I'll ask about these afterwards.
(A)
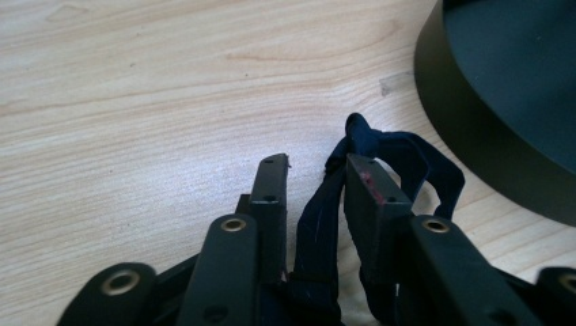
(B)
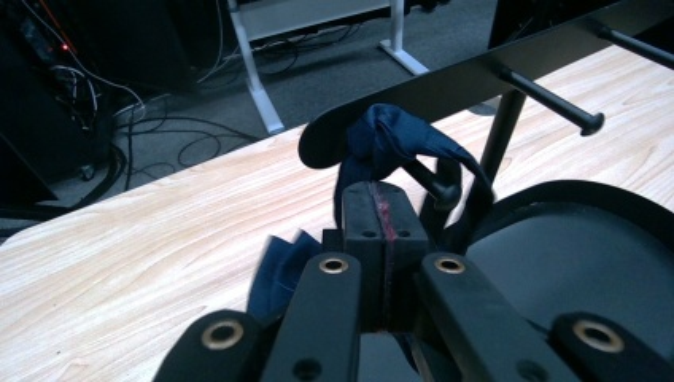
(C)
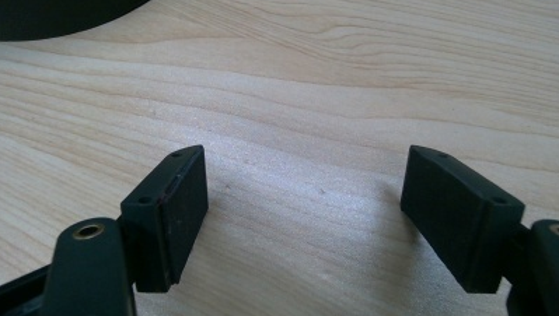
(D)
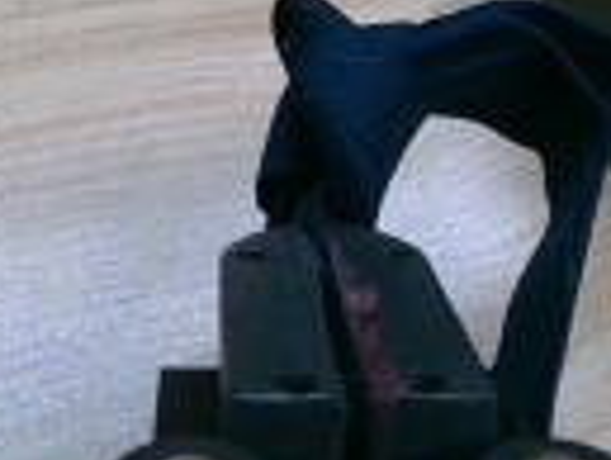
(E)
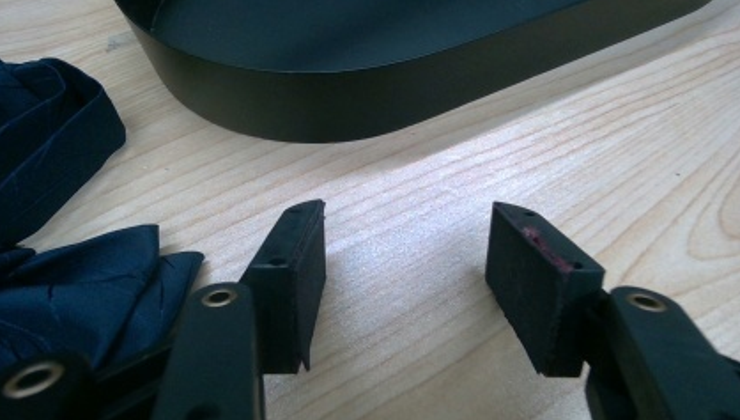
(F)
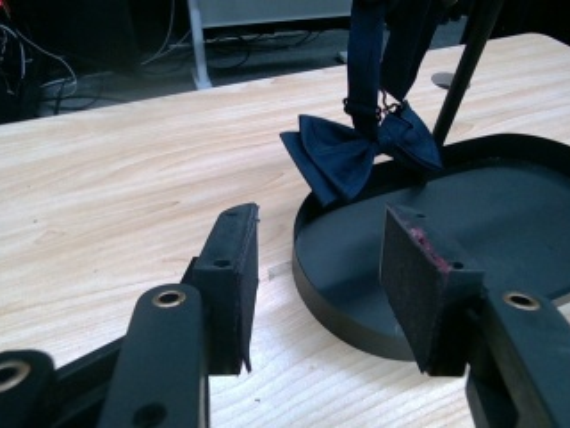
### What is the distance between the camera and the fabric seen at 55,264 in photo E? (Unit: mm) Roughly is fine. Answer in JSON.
{"answer_mm": 98}

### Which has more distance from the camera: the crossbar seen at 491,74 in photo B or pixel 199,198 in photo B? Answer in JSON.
{"answer": "pixel 199,198 in photo B"}

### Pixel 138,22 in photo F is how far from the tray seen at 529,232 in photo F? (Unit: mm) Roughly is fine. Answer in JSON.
{"answer_mm": 1775}

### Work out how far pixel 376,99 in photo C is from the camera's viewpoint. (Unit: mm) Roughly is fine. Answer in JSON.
{"answer_mm": 127}

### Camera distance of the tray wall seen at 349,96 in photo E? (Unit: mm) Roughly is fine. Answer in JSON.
{"answer_mm": 116}

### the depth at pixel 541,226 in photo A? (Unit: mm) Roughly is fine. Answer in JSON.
{"answer_mm": 122}

